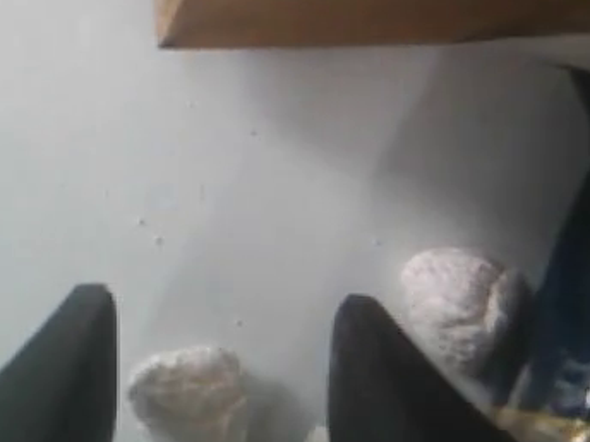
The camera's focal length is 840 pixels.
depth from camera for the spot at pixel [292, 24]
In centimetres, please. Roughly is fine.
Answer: 12 cm.
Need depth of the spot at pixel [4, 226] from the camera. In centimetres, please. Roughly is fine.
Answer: 13 cm.
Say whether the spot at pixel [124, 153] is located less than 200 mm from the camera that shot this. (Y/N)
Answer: Y.
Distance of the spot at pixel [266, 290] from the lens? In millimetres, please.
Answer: 140 mm.
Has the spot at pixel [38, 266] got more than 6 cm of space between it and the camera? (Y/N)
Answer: Y.
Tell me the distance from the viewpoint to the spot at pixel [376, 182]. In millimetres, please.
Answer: 143 mm.
